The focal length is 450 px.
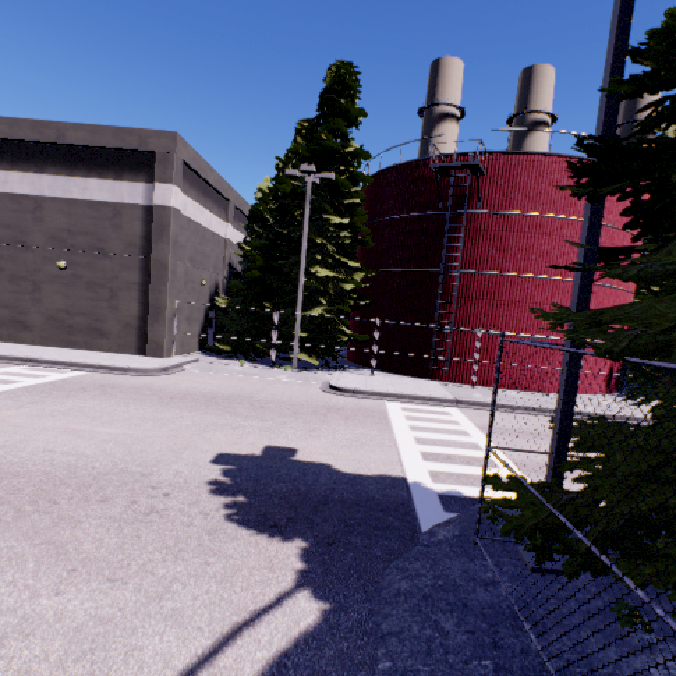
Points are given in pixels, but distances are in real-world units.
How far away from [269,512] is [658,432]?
5537 millimetres

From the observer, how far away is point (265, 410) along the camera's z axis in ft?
47.3

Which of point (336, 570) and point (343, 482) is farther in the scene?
point (343, 482)

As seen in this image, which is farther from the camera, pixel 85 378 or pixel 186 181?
pixel 186 181

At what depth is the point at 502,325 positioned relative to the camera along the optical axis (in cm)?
2349

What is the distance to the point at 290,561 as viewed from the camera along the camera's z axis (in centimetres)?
584

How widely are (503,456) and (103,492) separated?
928 cm

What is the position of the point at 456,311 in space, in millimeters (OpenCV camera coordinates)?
(6469, -1398, 24192)

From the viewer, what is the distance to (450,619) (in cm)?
476

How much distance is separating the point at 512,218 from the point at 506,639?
22157 mm

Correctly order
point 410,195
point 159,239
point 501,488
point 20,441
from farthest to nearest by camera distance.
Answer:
1. point 410,195
2. point 159,239
3. point 20,441
4. point 501,488

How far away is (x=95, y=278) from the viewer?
22.8m

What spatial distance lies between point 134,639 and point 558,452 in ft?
17.8

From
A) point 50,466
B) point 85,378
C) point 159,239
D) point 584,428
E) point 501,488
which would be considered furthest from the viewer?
point 159,239

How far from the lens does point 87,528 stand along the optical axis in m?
6.24

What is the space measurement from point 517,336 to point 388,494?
1758 cm

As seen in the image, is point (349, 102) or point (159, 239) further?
point (349, 102)

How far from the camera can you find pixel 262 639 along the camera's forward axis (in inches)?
173

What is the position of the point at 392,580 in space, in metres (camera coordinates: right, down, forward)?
(0.70, 3.08, 5.49)

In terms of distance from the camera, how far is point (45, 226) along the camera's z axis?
22834mm

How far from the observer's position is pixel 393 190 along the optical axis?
26.9m

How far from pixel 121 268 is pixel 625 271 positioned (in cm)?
2331

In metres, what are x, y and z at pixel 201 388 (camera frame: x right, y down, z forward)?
(-5.23, 1.96, 17.19)
